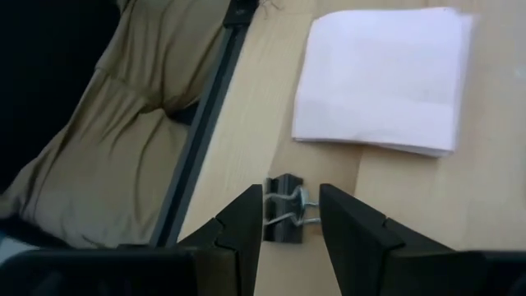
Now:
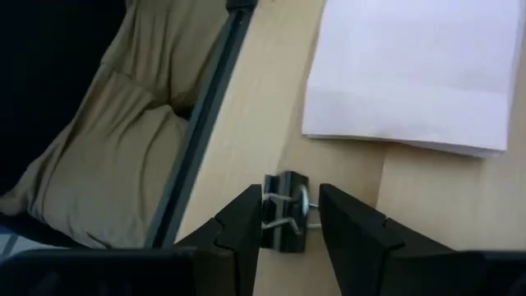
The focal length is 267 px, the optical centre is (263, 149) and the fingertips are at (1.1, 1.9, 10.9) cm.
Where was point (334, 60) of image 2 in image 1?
[319, 74]
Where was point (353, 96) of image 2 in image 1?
[335, 105]
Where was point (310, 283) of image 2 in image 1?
[307, 270]
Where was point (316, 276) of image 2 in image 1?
[311, 264]
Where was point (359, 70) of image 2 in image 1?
[340, 83]
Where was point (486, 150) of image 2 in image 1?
[439, 151]
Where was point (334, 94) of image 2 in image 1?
[319, 104]
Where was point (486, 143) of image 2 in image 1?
[439, 144]
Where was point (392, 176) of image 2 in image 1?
[366, 174]
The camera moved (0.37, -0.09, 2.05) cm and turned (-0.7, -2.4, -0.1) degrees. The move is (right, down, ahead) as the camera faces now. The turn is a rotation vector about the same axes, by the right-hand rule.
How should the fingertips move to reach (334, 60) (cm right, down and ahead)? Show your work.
Same point in image 1: (319, 74)
Lens distortion: small
Without the rotation = (319, 74) rotated by (0.7, 2.4, 0.1) degrees = (331, 70)
Parallax in y = 70 − 60 = 10 px
Pixels from centre = 70 − 149 = -79 px
Depth = (focal length × move down − pixels from centre × move ahead) / parallax = (267 × (-0.09) − (-79) × 2.05) / 10 = (-24.03 − (-161.95)) / 10 = 137.92 / 10 = 13.8 cm
Right of the camera = (x − centre x) × depth / focal length = (334 − 263) × 13.8 / 267 = 3.7 cm
Down from the camera = (y − centre y) × depth / focal length = (60 − 149) × 13.8 / 267 = -4.6 cm
From the fingertips = (right, down, depth) − fingertips = (3.7, -4.6, 13.8) − (1.1, 1.9, 10.9) = (2.6, -6.5, 2.9) cm
If I closed now, would that point be between the fingertips? no
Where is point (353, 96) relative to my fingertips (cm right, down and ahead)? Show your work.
Same point in image 1: (335, 105)
Lens distortion: small
Without the rotation = (335, 105) rotated by (0.7, 2.4, 0.1) degrees = (347, 101)
Parallax in x = 347 − 353 = -6 px, too small to triangulate
Depth ≈ 12.3 cm
Right of the camera = (x − centre x) × depth / focal length = (353 − 263) × 12.3 / 267 = 4.1 cm
Down from the camera = (y − centre y) × depth / focal length = (96 − 149) × 12.3 / 267 = -2.4 cm
From the fingertips = (right, down, depth) − fingertips = (4.1, -2.4, 12.3) − (1.1, 1.9, 10.9) = (3.0, -4.3, 1.4) cm
If I closed now, would that point be between the fingertips? no
